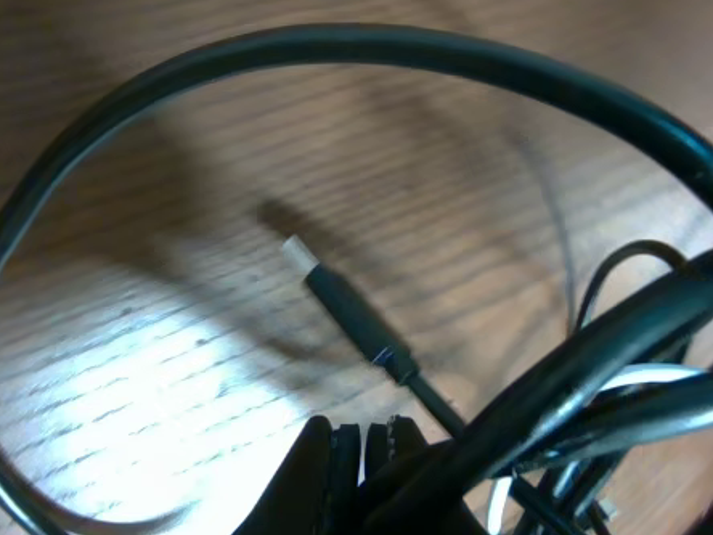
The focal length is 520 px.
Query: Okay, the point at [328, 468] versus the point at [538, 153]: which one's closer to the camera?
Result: the point at [328, 468]
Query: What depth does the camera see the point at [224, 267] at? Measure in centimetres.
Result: approx. 13.6 centimeters
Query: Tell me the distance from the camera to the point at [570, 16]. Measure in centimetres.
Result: approx. 18.0 centimeters
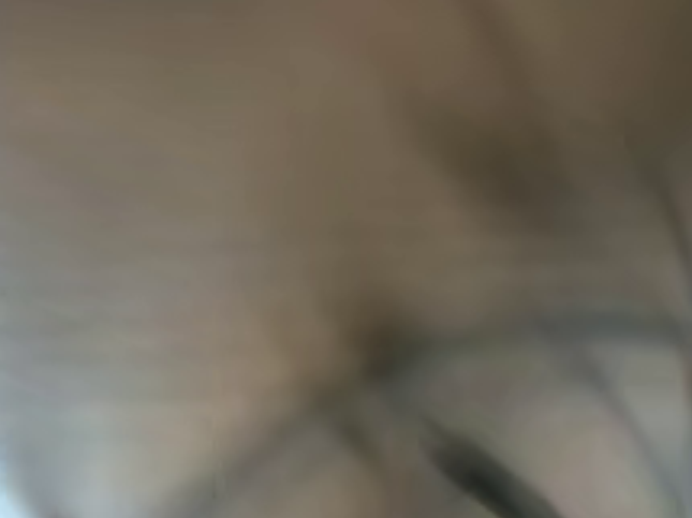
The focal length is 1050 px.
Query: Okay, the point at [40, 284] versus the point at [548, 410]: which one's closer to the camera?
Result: the point at [40, 284]
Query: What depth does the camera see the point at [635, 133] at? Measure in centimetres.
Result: approx. 30.0 centimeters
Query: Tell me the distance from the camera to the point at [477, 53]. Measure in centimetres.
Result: approx. 26.5 centimeters
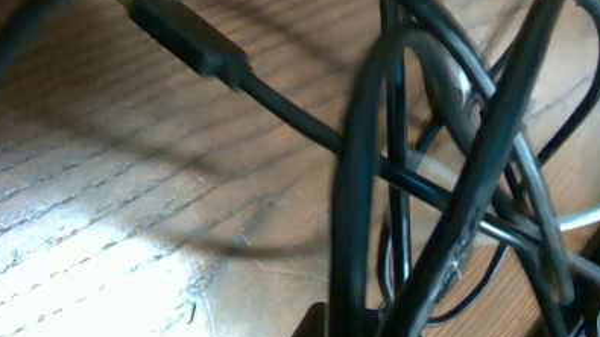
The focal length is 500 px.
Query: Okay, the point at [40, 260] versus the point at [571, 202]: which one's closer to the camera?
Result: the point at [40, 260]
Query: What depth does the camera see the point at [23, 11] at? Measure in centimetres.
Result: approx. 12.2 centimeters
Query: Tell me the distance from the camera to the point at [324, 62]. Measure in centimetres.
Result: approx. 17.5 centimeters
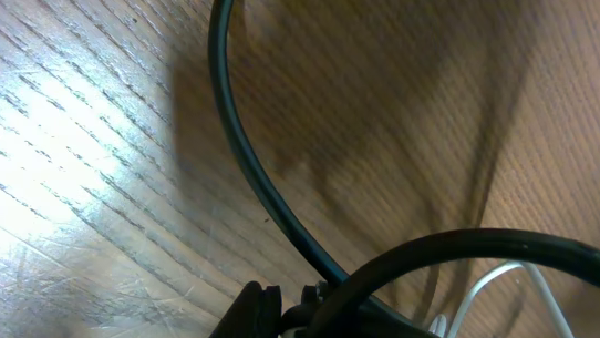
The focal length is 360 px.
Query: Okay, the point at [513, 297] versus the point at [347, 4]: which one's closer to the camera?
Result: the point at [347, 4]
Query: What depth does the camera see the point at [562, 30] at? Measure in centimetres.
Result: approx. 13.2 centimeters
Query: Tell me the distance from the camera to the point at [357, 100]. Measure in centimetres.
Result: approx. 12.1 centimeters
